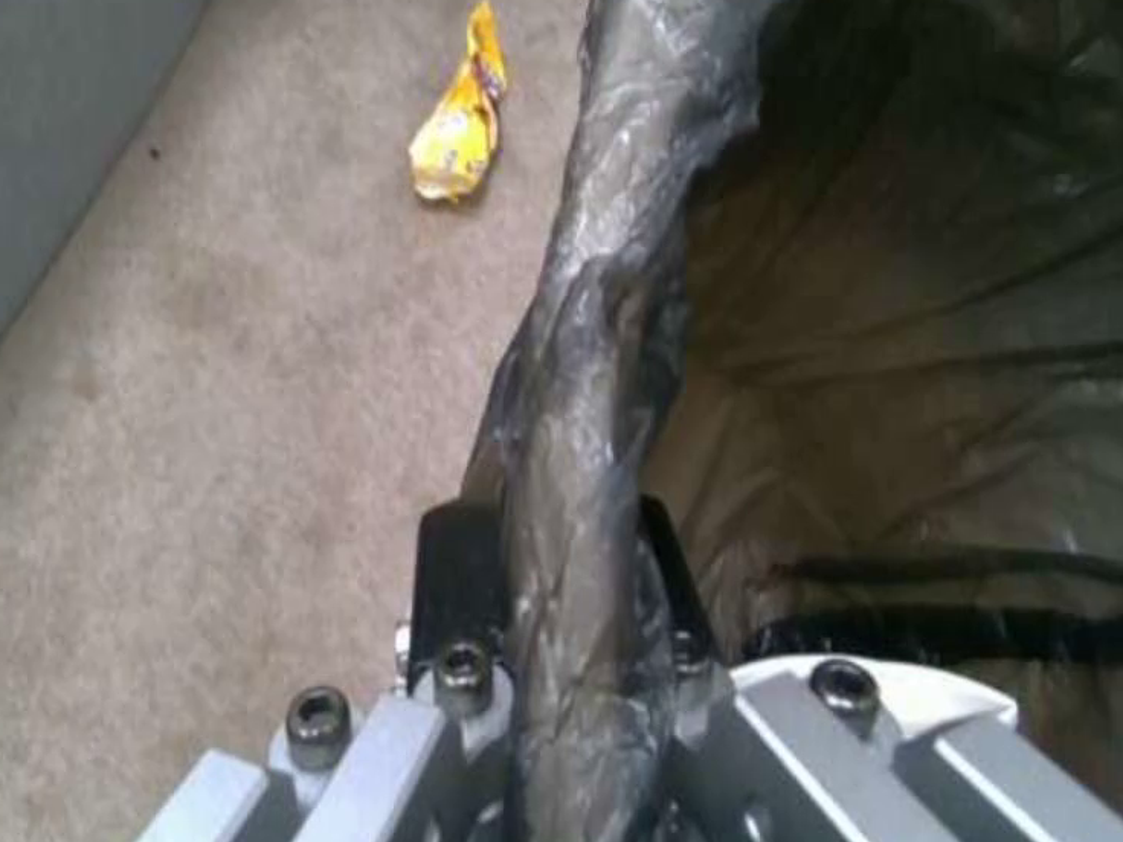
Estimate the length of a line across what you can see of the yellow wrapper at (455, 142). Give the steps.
True size ≈ 16.0 cm
Edges: (429, 198), (500, 48)
Size in pixels = √((500 - 429)² + (198 - 48)²) = 166 px
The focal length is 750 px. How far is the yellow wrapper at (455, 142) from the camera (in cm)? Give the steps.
Distance = focal length × true size / size in pixels = 750 × 16.0 / 166 = 72.3 cm
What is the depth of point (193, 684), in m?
0.462
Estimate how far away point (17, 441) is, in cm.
54.4
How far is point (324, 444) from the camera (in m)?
0.550
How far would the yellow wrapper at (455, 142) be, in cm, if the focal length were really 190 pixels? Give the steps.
Distance = focal length × true size / size in pixels = 190 × 16.0 / 166 = 18.3 cm
